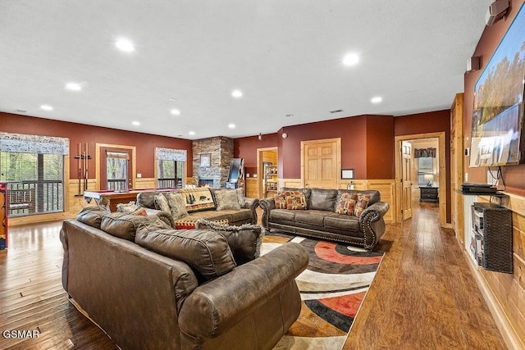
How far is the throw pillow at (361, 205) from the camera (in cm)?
402.0
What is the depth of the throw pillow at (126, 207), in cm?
298.5
